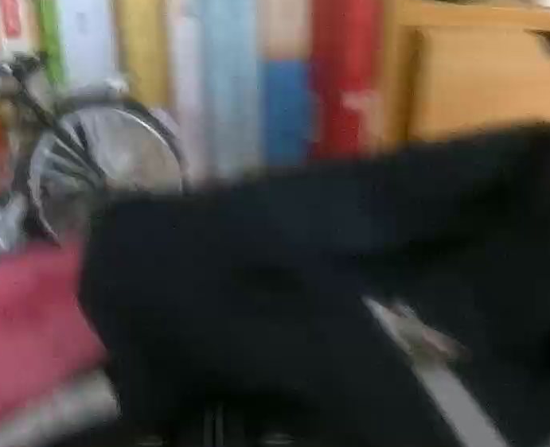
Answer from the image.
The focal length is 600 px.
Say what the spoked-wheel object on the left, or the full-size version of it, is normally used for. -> Riding from place to place.
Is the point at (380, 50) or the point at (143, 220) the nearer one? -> the point at (143, 220)
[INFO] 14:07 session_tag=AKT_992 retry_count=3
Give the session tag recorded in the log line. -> AKT_992
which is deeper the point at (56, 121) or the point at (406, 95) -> the point at (406, 95)
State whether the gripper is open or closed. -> It isn't possible to tell, as the gripper's jaws can't be made out clearly.
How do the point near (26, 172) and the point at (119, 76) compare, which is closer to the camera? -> the point near (26, 172)
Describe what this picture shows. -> A blurry view of a large dark object filling the foreground, with a wheeled item, a reddish-pink surface and a row of colourful upright shapes behind it.
